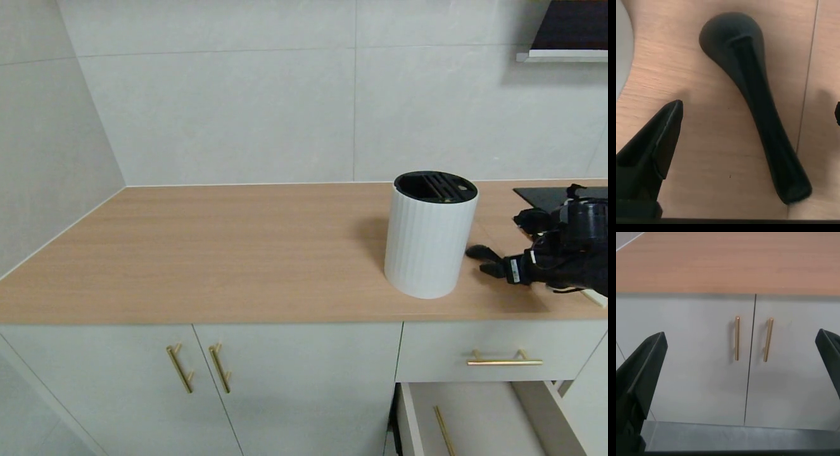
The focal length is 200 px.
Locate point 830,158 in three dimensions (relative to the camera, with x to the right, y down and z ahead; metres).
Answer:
(0.072, 0.033, 0.137)

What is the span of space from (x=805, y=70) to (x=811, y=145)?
0.055m

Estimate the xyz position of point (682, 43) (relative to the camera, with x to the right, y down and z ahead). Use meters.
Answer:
(-0.034, -0.052, 0.159)

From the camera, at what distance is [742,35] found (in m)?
0.139

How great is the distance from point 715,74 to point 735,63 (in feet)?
0.066

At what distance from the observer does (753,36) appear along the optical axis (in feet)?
0.462

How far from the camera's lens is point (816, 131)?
14.1 cm

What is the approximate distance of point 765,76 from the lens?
142mm

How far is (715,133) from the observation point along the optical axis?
148 millimetres

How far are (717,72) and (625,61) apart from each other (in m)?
0.070

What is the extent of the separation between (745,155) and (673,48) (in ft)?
0.319

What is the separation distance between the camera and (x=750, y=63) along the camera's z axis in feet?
0.454

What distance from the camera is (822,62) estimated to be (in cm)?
14.6

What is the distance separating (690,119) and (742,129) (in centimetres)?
3.8

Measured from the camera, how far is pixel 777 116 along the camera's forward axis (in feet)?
0.450

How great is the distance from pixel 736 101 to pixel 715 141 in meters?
0.033

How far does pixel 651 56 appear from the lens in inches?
6.32

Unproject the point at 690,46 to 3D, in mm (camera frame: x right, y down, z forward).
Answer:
(-28, -50, 158)
